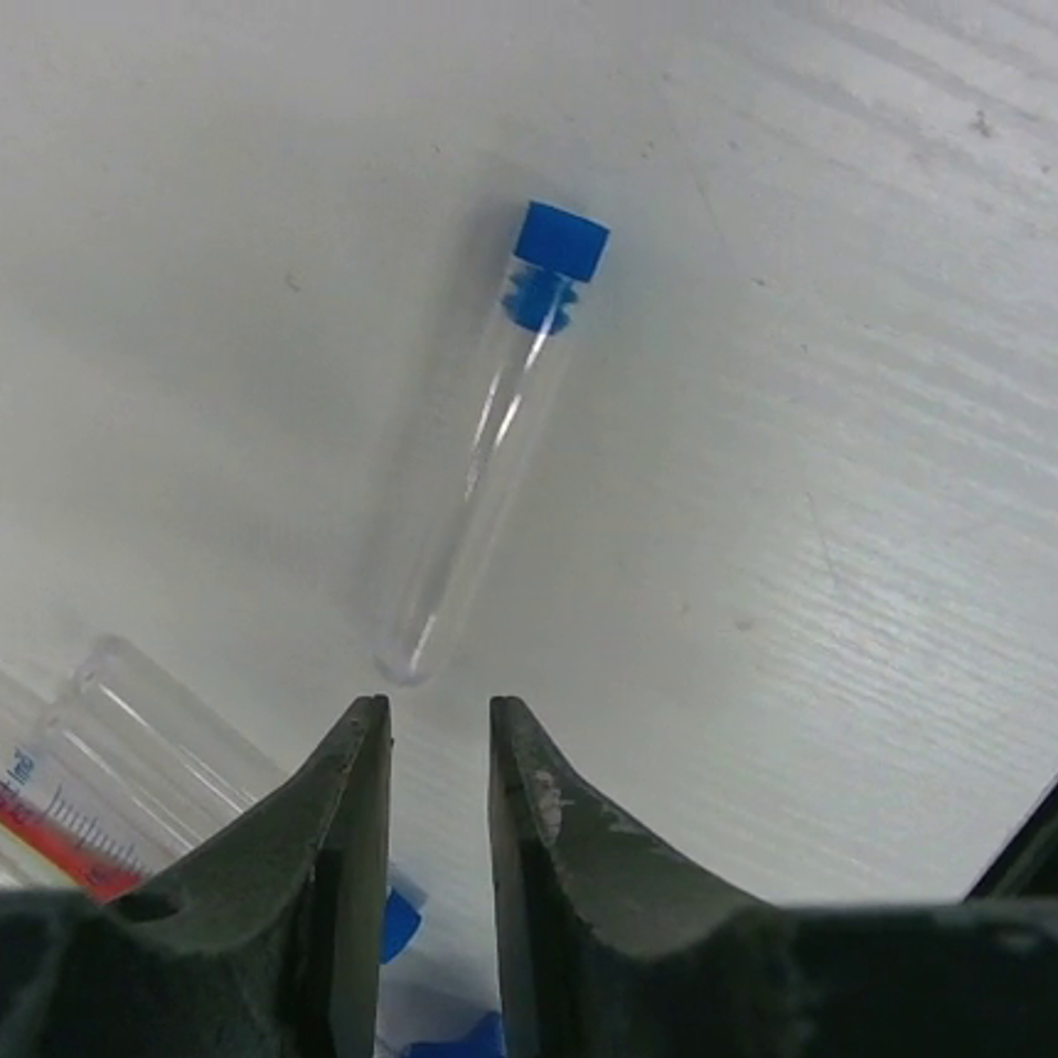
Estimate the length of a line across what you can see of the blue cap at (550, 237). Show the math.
Physical size ≈ 1.2 cm
Edges: (523, 227), (599, 256)
Size in the image = sqrt((599 - 523)^2 + (256 - 227)^2) = 81 px
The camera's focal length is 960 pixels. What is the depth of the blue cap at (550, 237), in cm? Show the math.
Distance from the camera = focal length * physical size / size in the image = 960 * 1.2 / 81 = 14.2 cm
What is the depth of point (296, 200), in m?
0.154
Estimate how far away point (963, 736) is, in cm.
15.9
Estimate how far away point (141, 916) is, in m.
0.068
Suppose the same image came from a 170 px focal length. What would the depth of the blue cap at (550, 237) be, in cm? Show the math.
Distance from the camera = focal length * physical size / size in the image = 170 * 1.2 / 81 = 2.5 cm
